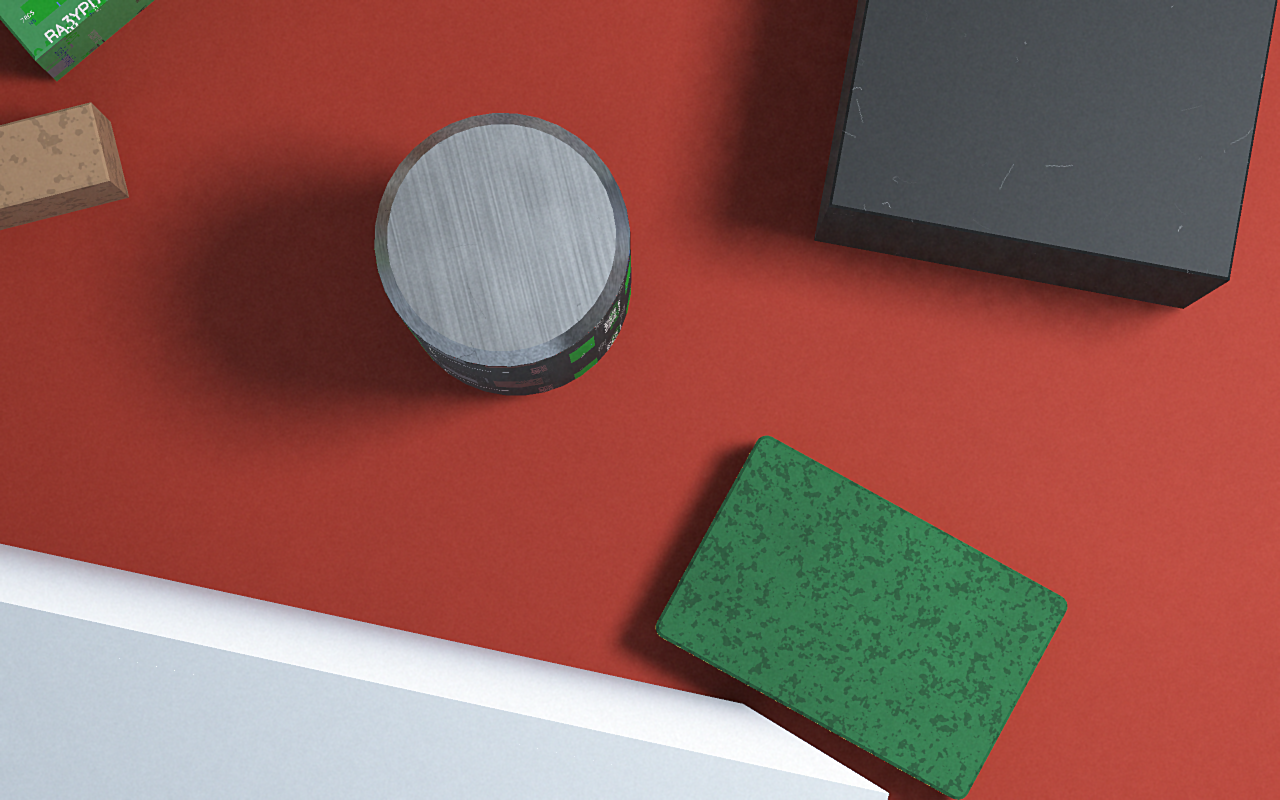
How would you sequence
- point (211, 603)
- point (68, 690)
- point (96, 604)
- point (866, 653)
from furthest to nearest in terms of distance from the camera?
point (866, 653)
point (211, 603)
point (96, 604)
point (68, 690)

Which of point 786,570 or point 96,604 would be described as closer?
point 96,604

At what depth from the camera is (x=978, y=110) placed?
0.892 meters

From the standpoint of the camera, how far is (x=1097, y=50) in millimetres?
894

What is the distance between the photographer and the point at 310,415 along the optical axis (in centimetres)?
96.2

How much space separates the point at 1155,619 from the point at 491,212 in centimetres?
26.3

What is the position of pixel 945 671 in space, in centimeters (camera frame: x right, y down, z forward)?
(9.6, 8.5, 93.1)

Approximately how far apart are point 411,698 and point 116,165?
1.941 ft

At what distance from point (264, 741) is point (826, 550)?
0.553 metres

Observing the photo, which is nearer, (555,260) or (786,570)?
(555,260)

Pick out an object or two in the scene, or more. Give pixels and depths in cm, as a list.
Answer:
- can [506,252]: 85.6 cm

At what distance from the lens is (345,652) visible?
51.7cm

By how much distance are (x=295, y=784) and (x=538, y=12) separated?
60.8 cm

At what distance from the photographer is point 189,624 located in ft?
1.576

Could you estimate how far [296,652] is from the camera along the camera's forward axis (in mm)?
453

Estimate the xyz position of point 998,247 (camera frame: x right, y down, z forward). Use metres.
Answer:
(0.109, -0.047, 0.908)

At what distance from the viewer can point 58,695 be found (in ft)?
1.288

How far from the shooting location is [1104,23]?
0.894 m
